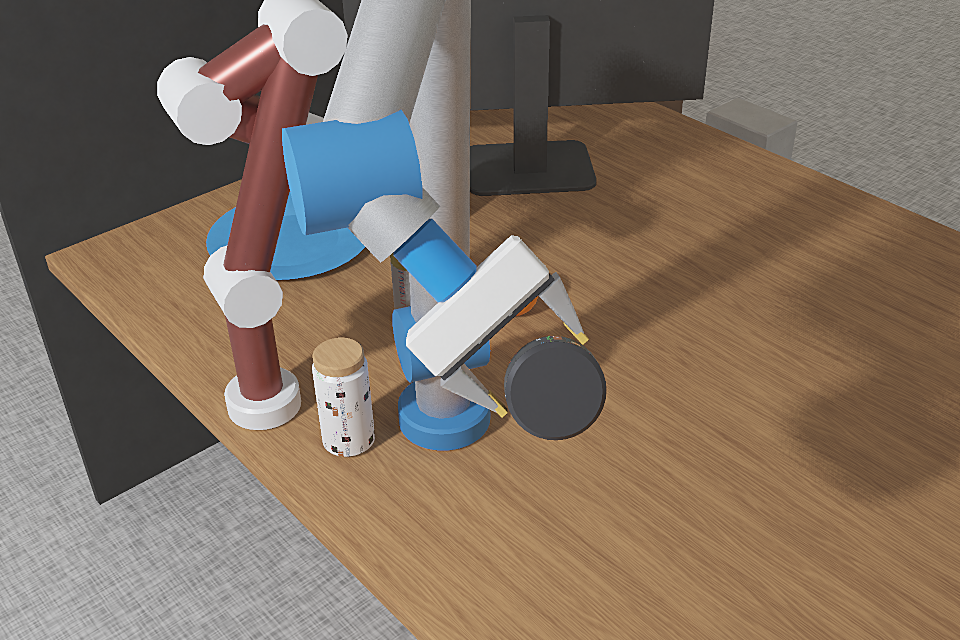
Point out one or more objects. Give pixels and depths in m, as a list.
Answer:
- jar [343, 396]: 1.259 m
- monitor [571, 70]: 1.781 m

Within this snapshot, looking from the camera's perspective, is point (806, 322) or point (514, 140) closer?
point (806, 322)

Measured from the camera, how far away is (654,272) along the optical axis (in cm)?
163.1

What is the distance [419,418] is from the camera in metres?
1.326

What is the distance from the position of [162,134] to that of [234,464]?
2.373 ft

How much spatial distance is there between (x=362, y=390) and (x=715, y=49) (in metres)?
3.005

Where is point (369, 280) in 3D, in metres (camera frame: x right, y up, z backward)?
(-0.167, 0.060, -1.627)

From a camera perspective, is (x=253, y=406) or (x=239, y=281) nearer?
(x=239, y=281)

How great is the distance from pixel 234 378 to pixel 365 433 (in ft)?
0.678

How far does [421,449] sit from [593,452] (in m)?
0.211

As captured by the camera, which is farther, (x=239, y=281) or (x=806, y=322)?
(x=806, y=322)

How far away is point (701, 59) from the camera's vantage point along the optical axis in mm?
1785

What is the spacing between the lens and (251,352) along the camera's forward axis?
4.302 ft

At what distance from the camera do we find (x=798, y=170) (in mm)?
1871

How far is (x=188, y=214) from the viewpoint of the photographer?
179.1 cm

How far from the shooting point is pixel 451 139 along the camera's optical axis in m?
1.072

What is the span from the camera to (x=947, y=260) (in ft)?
5.387

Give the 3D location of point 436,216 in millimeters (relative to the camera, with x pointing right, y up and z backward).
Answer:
(-46, 108, -1131)
